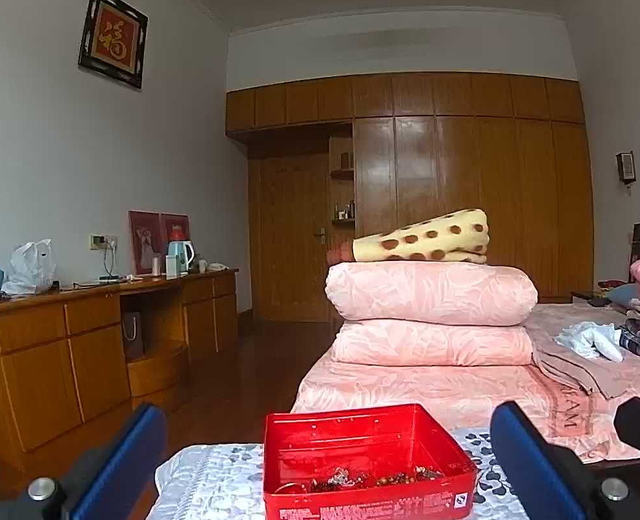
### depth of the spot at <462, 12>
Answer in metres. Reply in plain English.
Roughly 3.42 meters from the viewpoint.

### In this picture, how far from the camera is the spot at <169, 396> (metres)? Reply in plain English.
2.09 meters or so.

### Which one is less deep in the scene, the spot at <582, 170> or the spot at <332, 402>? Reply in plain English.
The spot at <332, 402> sits closer.

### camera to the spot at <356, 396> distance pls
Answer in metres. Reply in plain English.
0.99 meters.

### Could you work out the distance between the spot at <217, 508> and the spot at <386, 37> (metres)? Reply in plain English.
approx 4.23 meters

